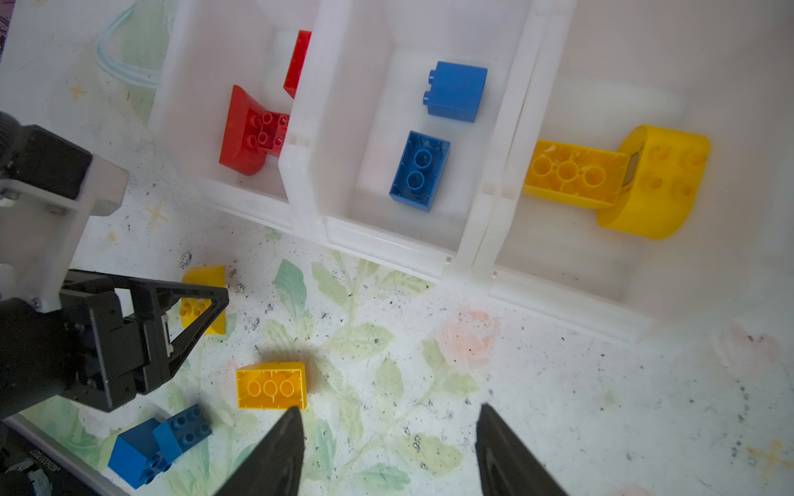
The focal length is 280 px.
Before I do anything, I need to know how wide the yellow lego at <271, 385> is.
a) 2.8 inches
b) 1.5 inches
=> b
